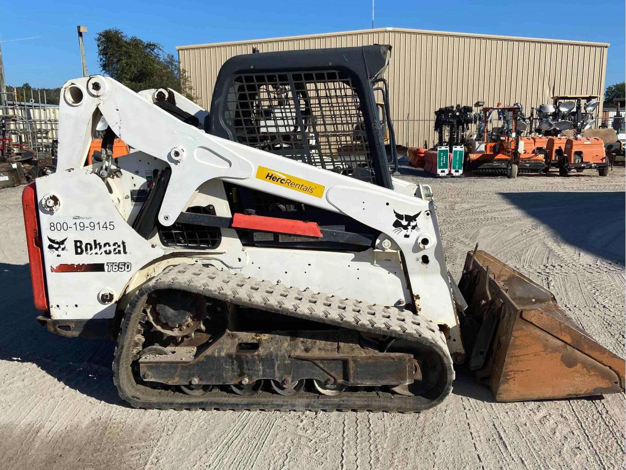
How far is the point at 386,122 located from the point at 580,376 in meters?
2.14

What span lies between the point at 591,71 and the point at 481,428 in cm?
2976

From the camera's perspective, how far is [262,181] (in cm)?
325

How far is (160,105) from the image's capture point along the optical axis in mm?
3830

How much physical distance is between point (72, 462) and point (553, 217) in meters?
9.25

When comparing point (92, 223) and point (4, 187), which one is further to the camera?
point (4, 187)

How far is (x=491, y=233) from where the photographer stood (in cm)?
854

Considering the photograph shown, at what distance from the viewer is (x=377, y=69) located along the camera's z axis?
3.35 m

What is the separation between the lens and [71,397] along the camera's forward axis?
3629 mm

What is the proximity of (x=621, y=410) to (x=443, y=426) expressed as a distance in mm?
1216

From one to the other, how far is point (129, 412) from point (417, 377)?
75.9 inches

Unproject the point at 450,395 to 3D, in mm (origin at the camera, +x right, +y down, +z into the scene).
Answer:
(963, 1121, 3559)

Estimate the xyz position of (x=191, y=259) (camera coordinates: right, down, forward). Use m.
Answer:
(-0.83, 0.16, 3.44)

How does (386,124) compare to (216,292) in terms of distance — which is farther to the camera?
(386,124)

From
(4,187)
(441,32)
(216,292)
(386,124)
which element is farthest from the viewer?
(441,32)

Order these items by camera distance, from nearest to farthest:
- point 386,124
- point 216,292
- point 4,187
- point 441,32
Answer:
point 216,292, point 386,124, point 4,187, point 441,32

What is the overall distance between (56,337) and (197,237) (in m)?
2.12

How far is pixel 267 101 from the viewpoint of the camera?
342 centimetres

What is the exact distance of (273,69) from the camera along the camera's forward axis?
3340 millimetres

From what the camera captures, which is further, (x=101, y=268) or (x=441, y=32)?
(x=441, y=32)

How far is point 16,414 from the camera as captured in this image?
3.44 metres

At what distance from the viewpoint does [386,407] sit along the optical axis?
10.8ft

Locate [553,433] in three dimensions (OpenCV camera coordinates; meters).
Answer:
(1.48, 1.22, 3.12)
